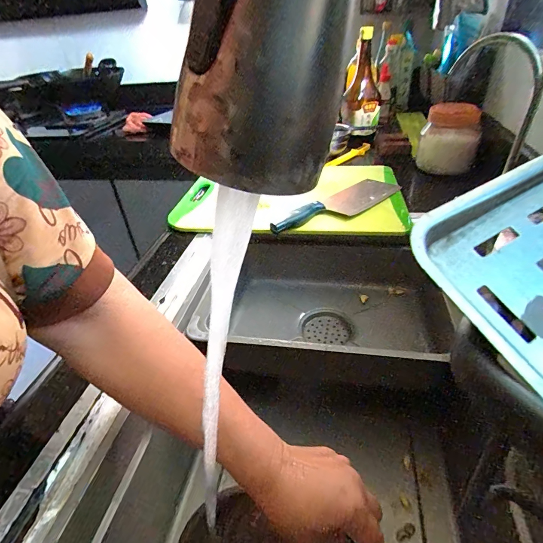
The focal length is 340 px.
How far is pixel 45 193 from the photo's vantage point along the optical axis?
22.5 cm

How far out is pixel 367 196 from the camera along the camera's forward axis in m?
0.631

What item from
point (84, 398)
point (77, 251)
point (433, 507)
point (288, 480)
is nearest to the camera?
point (77, 251)

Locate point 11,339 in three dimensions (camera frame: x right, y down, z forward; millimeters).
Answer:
(-148, 39, 194)

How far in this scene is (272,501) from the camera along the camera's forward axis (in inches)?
10.65

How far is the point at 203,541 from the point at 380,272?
44.8cm

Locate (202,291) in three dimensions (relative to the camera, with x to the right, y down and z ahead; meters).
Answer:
(-0.094, 0.027, 0.467)

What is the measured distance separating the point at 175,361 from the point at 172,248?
38.8cm

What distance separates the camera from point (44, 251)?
22.1cm

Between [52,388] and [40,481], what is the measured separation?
0.329 ft

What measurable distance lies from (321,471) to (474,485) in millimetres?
221

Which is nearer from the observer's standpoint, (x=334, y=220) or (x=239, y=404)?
(x=239, y=404)

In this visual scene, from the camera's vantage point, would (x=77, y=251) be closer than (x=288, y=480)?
Yes

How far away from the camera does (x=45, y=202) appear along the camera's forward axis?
0.732ft

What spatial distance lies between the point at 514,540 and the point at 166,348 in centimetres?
40.4

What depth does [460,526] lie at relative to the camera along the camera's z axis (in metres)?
0.381

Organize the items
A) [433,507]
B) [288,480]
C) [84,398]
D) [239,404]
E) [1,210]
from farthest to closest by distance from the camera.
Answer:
1. [433,507]
2. [84,398]
3. [239,404]
4. [288,480]
5. [1,210]

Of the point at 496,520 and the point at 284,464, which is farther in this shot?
the point at 496,520

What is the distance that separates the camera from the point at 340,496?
26.8 cm

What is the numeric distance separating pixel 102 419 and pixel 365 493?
0.245 metres

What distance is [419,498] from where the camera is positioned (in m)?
0.410

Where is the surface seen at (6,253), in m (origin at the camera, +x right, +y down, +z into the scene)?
(-0.161, -0.011, 0.207)

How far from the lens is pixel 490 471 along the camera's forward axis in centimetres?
37.3
